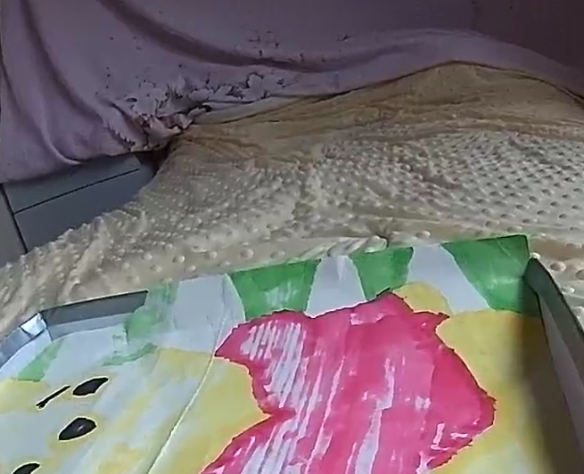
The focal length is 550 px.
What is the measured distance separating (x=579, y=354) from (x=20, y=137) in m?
1.417

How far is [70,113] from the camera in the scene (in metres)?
1.270

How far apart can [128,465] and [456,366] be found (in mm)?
163

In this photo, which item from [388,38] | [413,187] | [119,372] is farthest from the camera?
[388,38]

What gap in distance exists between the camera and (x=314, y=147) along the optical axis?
0.922 m

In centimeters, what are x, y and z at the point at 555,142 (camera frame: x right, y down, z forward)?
(32.8, -13.9, 64.4)

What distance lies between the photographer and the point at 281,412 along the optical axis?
24.6 cm

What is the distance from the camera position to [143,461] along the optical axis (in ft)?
0.749

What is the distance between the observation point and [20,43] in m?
1.350

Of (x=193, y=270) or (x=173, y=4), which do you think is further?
(x=173, y=4)

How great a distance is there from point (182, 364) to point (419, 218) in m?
0.245

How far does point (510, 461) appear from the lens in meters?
0.179

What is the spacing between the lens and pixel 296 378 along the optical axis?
27.2 cm

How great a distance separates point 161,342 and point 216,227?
0.210 metres

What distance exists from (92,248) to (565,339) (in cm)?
50.3

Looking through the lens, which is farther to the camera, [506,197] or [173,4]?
[173,4]

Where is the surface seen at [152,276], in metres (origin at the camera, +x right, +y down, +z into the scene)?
(-0.116, 0.029, 0.448)

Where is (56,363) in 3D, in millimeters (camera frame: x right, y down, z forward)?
(-162, 78, 343)

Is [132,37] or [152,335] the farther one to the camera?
[132,37]

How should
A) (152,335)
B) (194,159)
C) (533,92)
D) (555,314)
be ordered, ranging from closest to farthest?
(555,314) < (152,335) < (533,92) < (194,159)

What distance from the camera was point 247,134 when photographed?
1.134 m

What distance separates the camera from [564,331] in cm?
21.9

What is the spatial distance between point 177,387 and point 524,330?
186mm
